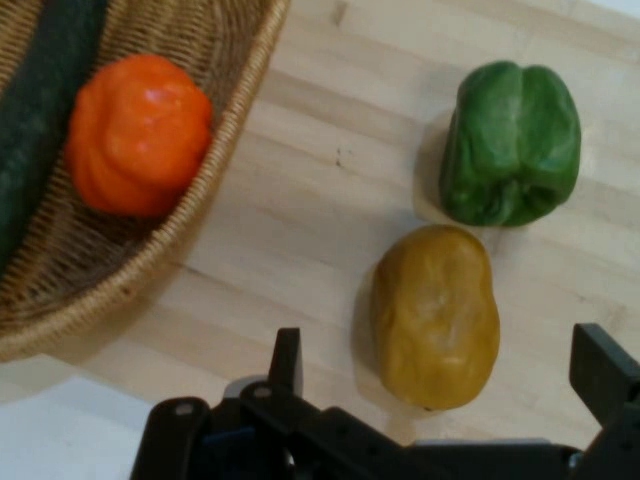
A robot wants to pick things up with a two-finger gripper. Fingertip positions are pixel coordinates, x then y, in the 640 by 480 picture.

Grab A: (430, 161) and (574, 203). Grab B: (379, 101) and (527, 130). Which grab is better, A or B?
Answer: A

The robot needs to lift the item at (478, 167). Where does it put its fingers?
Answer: [[428, 140], [580, 176]]

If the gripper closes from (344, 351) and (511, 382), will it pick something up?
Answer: Yes

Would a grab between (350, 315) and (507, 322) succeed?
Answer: Yes

